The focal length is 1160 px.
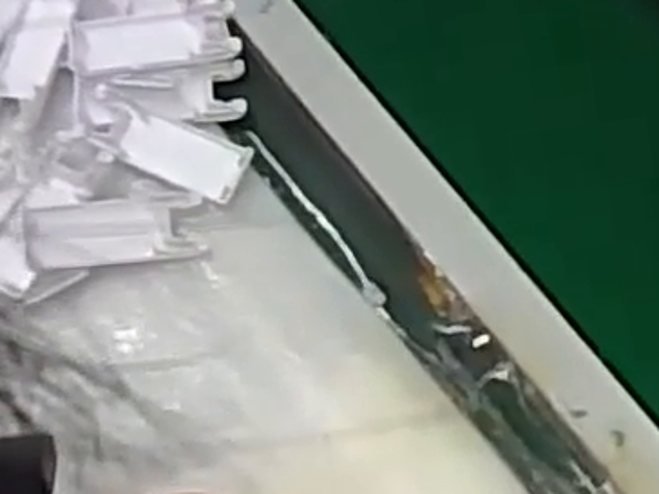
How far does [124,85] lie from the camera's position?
722 mm

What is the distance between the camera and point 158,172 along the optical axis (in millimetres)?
708

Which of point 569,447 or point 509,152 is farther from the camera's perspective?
point 509,152

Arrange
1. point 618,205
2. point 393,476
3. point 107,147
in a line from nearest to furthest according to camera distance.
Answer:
point 393,476
point 107,147
point 618,205

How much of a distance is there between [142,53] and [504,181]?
270mm

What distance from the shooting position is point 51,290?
2.231 feet

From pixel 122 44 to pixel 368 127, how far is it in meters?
0.163

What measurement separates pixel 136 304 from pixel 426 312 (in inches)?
6.65

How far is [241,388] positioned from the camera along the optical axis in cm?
66.7

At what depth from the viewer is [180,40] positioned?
0.730m

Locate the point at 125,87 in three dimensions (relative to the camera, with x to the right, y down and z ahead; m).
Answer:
(-0.126, -0.099, 0.722)

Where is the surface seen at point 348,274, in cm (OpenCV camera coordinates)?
(1.1, 1.6, 68.9)

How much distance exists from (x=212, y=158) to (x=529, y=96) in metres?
0.243

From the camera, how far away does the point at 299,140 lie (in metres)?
0.725

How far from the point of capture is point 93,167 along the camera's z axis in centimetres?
70.8

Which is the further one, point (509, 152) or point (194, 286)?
point (509, 152)

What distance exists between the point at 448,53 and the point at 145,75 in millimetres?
219

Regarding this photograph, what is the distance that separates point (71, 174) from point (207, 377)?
0.150 metres

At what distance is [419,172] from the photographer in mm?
730

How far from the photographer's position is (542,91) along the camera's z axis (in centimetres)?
81.5

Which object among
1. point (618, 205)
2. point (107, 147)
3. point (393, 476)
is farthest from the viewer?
point (618, 205)

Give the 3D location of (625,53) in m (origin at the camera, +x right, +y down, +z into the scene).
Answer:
(0.209, -0.137, 0.809)
